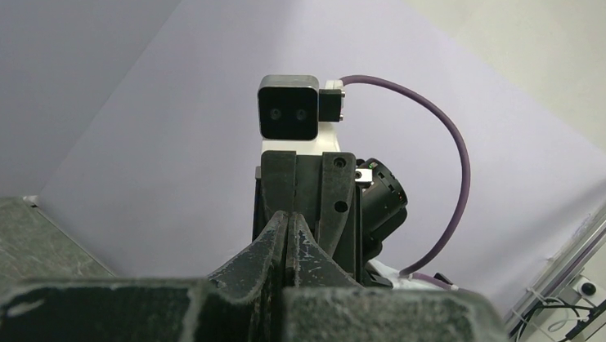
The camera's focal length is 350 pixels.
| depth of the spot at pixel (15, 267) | 61 cm |
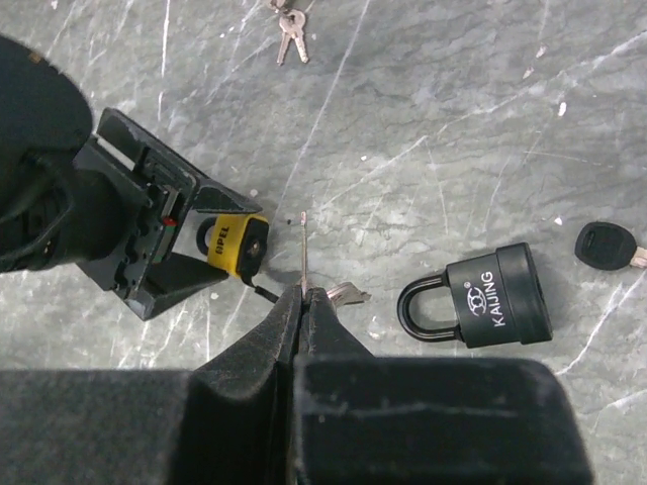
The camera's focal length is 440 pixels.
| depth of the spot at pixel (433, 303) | 29 cm |
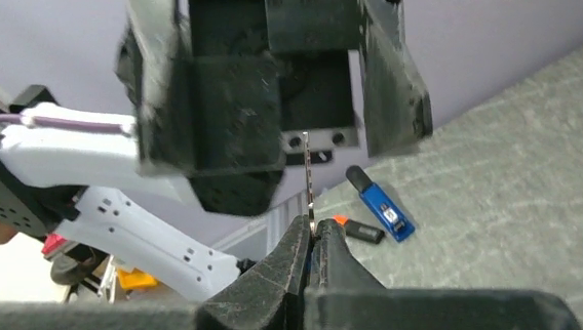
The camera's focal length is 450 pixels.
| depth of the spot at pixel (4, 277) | 262 cm |
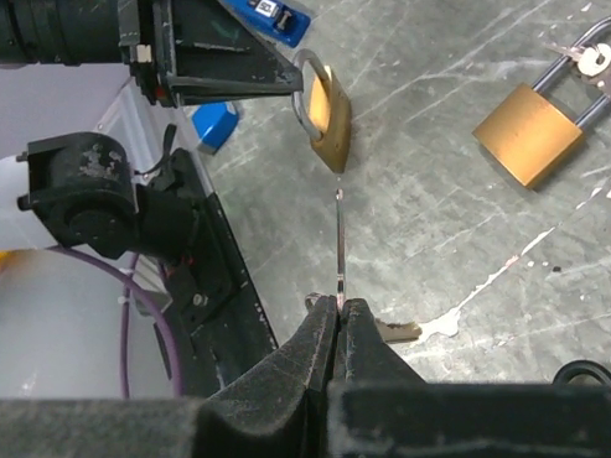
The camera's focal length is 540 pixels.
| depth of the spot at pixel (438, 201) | 36 cm |
